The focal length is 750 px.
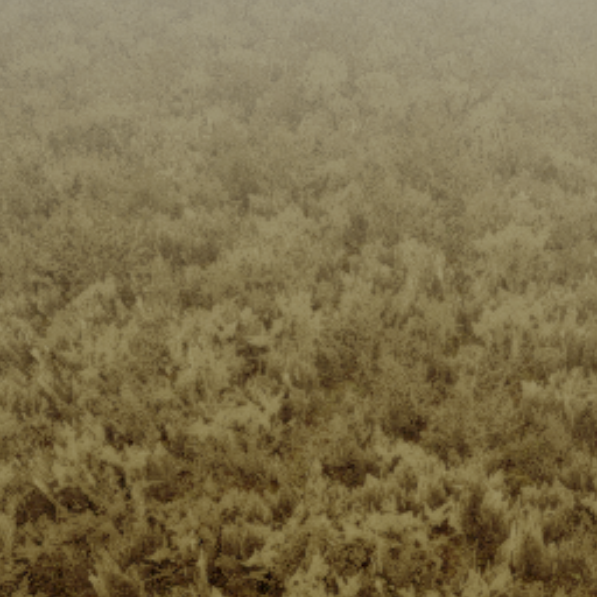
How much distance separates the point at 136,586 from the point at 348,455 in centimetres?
152

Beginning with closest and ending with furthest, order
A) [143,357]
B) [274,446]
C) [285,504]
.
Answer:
[285,504], [274,446], [143,357]

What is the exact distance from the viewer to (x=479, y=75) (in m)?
10.4

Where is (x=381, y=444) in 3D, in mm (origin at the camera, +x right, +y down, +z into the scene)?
(521, 928, 4659)

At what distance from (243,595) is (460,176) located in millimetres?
5119

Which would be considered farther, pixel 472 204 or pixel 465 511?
pixel 472 204

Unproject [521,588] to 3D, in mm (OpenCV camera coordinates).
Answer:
(1215, 1606, 3810)

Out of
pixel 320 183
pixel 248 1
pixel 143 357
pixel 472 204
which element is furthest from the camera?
pixel 248 1

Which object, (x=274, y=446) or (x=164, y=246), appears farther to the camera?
(x=164, y=246)

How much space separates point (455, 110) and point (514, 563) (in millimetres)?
7857

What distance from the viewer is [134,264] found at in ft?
23.8

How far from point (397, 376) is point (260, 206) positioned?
3.62m

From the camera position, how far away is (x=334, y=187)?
8521mm

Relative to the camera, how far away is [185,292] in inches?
282

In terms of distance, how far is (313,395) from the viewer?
5.47m

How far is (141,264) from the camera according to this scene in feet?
23.8

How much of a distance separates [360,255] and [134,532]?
401cm

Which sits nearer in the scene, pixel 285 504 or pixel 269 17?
pixel 285 504

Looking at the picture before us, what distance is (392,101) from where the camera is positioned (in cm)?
987

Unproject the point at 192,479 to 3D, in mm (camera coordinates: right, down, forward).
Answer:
(-672, 1192, 4969)

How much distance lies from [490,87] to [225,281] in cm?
606

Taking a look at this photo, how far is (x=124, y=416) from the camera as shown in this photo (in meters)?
5.22

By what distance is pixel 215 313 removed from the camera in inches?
229
